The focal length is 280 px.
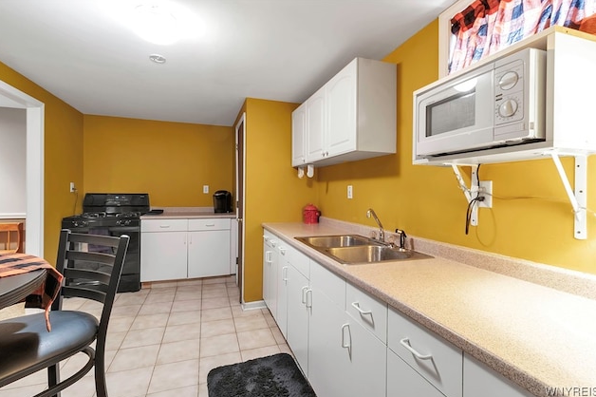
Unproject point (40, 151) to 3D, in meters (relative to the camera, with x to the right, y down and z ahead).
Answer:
(-2.52, -0.46, 2.76)

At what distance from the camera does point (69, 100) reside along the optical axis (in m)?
3.17

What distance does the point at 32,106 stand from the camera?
2721mm

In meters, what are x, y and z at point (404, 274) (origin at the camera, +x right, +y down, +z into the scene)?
(0.45, 0.32, 1.19)

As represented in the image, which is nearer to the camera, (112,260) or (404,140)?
(112,260)

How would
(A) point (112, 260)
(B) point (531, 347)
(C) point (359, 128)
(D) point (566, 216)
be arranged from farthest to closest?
(C) point (359, 128)
(A) point (112, 260)
(D) point (566, 216)
(B) point (531, 347)

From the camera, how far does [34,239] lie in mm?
2730

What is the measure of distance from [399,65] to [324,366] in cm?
194

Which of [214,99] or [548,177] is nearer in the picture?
[548,177]

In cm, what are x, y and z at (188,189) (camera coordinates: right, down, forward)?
(-164, -13, 423)

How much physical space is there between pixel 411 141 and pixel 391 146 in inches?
6.1

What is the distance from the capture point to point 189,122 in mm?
4160

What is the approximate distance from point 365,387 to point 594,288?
0.86 m

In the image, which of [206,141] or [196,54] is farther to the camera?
[206,141]

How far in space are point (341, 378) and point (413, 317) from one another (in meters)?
0.68

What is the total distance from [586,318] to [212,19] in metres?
2.09

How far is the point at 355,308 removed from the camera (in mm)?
1183

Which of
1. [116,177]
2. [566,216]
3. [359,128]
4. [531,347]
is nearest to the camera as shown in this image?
[531,347]

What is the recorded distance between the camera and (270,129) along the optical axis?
3023mm

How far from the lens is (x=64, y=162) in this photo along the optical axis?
324cm

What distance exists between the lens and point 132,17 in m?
1.64

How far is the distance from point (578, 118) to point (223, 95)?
2.77 meters

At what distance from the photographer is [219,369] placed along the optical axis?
1903 mm
